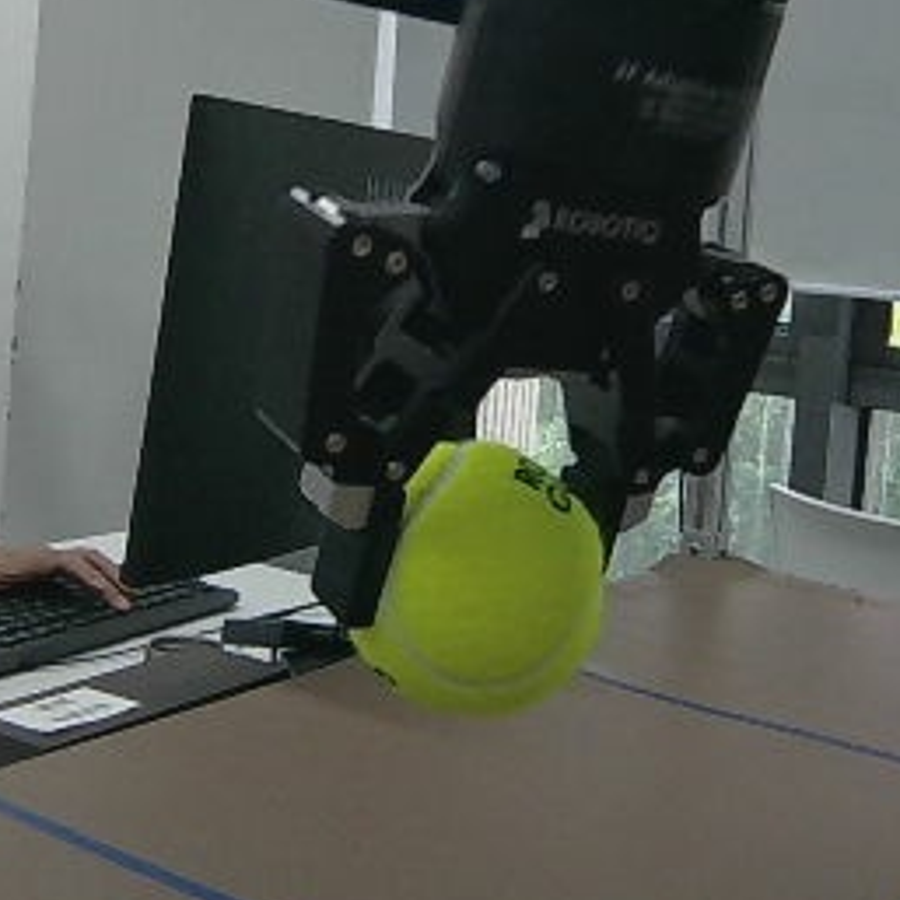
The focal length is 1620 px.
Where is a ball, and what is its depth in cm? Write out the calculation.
Location: (492, 604)
Edge pixels: (445, 709), (539, 468)
Apparent size = √((539 − 445)² + (709 − 468)²) = 259 px
Physical size ≈ 6.5 cm
Distance from the camera = focal length × physical size ÷ apparent size = 1620 × 6.5 ÷ 259 = 40.7 cm
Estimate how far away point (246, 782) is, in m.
0.800
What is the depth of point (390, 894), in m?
0.683
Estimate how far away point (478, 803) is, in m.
0.797
